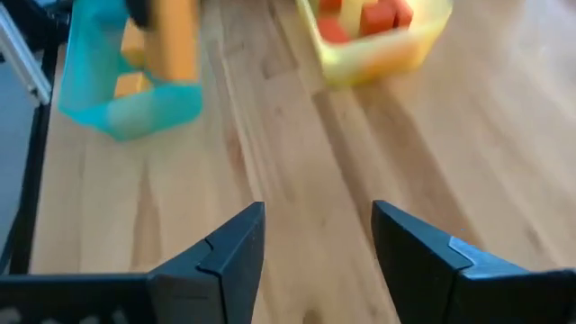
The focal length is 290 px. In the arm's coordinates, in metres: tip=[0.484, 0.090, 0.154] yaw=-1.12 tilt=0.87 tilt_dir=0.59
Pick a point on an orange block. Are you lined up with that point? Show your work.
Orange block: pixel (373, 26)
Going straight down, the gripper lands at: (335, 272)
Gap right in the picture ≈ 0.060 m
Gap up in the picture ≈ 0.252 m
Picture right, in the arm's axes = (cos(yaw), sin(yaw)) = (cos(-1.12), sin(-1.12)) = (0.436, -0.900)
Picture up, in the arm's axes = (-sin(yaw), cos(yaw)) = (0.900, 0.436)
Move = gap right · picture right + gap up · picture up = 0.060 · (0.436, -0.900) + 0.252 · (0.900, 0.436) = (0.253, 0.056) m
New position = tip + move = (0.484, 0.090) + (0.253, 0.056) = (0.737, 0.146) m
Length of the move = √(0.253² + 0.056²) = 0.259 m
Lined up (within 0.02 m)? 0.259 ≥ 0.02, so no
